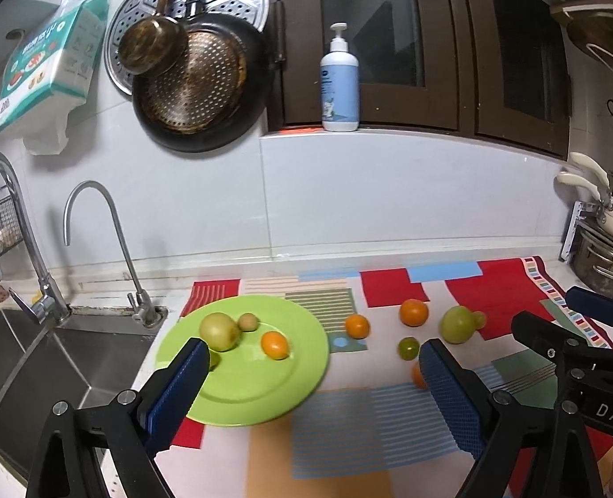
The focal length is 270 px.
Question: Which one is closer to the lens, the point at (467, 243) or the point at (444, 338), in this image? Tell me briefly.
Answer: Should be the point at (444, 338).

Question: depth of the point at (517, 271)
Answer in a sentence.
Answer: The camera is 17.1 inches from the point at (517, 271).

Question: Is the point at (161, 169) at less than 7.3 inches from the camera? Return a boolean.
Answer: false

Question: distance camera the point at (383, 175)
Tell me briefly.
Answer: Depth: 16.5 inches.

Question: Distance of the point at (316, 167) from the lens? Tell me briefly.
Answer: 16.2 inches or so.

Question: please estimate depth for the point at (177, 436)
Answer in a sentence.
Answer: The depth is 8.2 inches.

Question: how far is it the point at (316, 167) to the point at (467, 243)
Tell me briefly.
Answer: approx 12.8 inches

